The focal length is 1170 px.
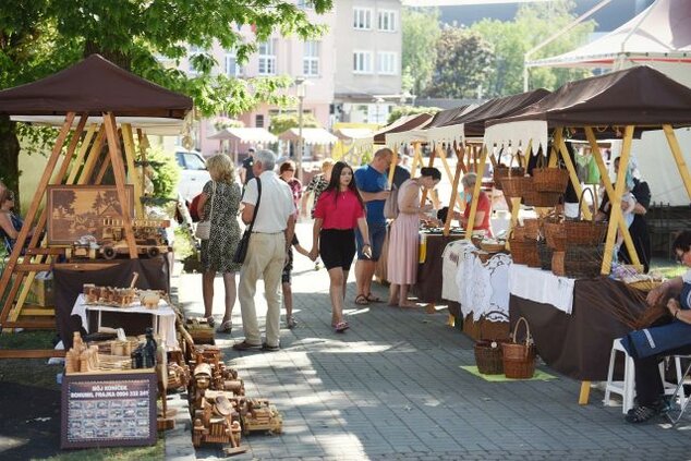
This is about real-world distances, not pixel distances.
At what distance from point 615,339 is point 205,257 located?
517 cm

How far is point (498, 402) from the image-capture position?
31.1ft

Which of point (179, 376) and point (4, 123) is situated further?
point (4, 123)

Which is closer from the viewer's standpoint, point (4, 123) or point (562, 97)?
point (562, 97)

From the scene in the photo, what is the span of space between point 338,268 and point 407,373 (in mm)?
2352

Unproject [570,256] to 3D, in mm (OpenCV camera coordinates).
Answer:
(1835, 213, 9570)

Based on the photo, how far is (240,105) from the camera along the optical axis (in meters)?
17.5

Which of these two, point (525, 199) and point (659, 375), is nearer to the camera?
point (659, 375)

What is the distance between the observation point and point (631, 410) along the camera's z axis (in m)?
8.70

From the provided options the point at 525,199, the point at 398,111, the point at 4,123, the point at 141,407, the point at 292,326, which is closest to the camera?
the point at 141,407

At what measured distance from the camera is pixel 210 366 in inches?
367

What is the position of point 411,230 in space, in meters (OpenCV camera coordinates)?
(0.84, 0.00, 14.91)

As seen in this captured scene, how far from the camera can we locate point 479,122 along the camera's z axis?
13.0 metres

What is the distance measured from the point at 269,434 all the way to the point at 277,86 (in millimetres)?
11142

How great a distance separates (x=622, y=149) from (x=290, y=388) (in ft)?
11.2

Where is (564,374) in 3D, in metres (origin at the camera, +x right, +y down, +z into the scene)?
(1.81, 1.19, 9.70)

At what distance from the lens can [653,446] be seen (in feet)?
26.4

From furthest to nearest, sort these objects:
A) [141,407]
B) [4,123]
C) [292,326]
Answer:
1. [4,123]
2. [292,326]
3. [141,407]

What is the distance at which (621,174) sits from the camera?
9.70 meters

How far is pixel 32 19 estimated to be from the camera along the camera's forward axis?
14688 mm

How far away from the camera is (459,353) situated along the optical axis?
11930 millimetres

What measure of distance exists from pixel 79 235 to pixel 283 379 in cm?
224

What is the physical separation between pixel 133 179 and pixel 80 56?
4298mm
